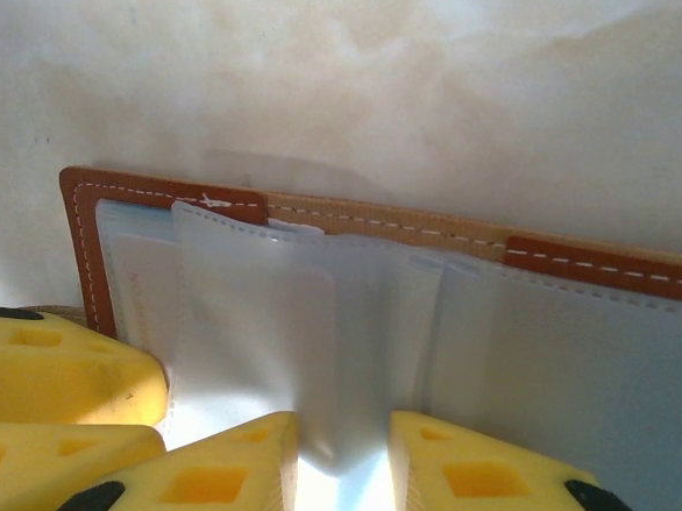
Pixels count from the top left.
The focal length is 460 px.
Of the surface at x=453, y=194 and the surface at x=11, y=181, the one nearer the lens is the surface at x=453, y=194.
The surface at x=482, y=324 has a depth from the camera of 0.08 meters.
The vector from the surface at x=348, y=311 to the surface at x=482, y=324 has a length of 0.02 meters.
The vector from the surface at x=11, y=181 to the surface at x=57, y=136 has a length of 0.03 meters.
In this image, the depth of the surface at x=57, y=136 is roughly 0.11 meters.
Comparing the surface at x=317, y=373 and the surface at x=469, y=30, the smaller distance from the camera belongs to the surface at x=469, y=30.
